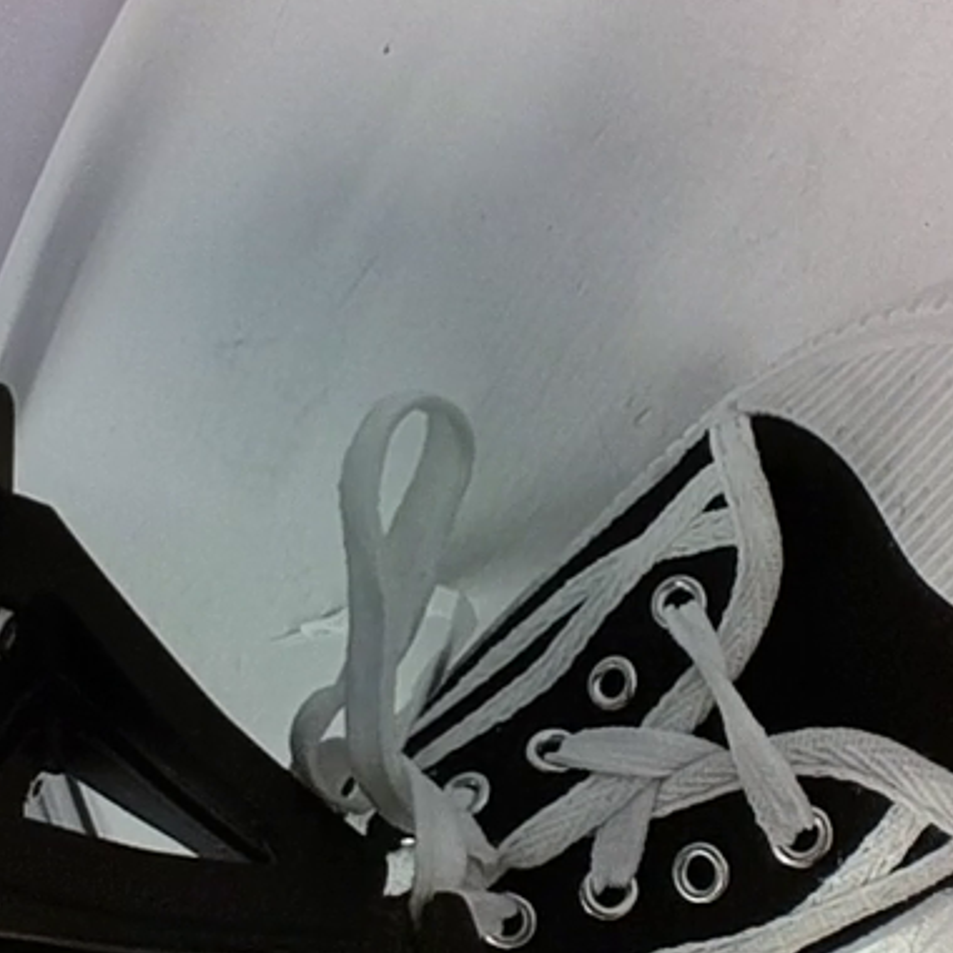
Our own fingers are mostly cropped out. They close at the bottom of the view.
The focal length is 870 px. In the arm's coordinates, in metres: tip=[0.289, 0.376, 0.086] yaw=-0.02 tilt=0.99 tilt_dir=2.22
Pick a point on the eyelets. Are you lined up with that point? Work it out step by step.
Eyelets: at (610, 894)
Spot straight below the gripper: (582, 878)
Gap right in the image ≈ 0.004 m
Gap up in the image ≈ -0.002 m
Image right, in the arm's axes = (cos(yaw), sin(yaw)) = (cos(-0.02), sin(-0.02)) = (1.000, -0.020)
Image up, in the arm's axes = (-sin(yaw), cos(yaw)) = (0.020, 1.000)
Move = gap right · image right + gap up · image up = 0.004 · (1.000, -0.020) + (-0.002) · (0.020, 1.000) = (0.004, -0.002) m
Goal = tip + move = (0.289, 0.376) + (0.004, -0.002) = (0.293, 0.374) m
Distance to move = √(0.004² + (-0.002)²) = 0.004 m
Lined up (within 0.02 m)? 0.004 < 0.02, so yes
